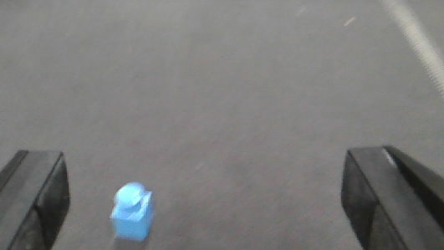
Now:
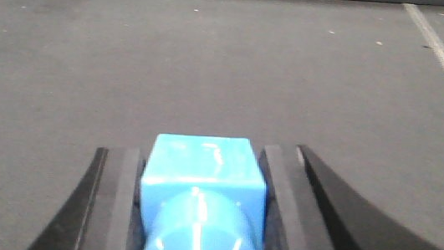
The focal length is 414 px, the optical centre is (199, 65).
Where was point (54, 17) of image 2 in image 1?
[0, 8]
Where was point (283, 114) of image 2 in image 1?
[256, 104]
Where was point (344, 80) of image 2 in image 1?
[316, 63]
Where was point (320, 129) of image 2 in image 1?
[296, 117]
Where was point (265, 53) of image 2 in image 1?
[233, 38]
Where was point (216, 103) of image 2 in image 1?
[185, 95]
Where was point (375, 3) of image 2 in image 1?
out of view
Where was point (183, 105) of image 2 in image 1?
[150, 100]
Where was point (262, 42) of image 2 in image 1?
[229, 25]
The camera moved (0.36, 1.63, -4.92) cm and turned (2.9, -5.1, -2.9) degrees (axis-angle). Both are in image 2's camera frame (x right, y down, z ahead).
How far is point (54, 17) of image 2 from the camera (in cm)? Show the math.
In image 1: (0, 8)
Lens distortion: small
Corrected for the turn = (0, 8) rotated by (-2.9, 5.1, 2.9) degrees = (47, 22)
Parallax in x = 47 − 54 = -7 px, too small to triangulate
Estimated depth ≈ 94.0 cm
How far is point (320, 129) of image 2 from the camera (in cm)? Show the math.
In image 1: (296, 117)
Lens distortion: small
Corrected for the turn = (296, 117) rotated by (-2.9, 5.1, 2.9) degrees = (333, 146)
Parallax in y = 146 − 129 = 17 px
Pixels from centre = 146 − 65 = 81 px
Depth = (focal length × move down − pixels from centre × move ahead) / parallax = (414 × 1.63 − 81 × (-4.92)) / 17 = (674.82 − (-398.52)) / 17 = 1073.34 / 17 = 63.1 cm
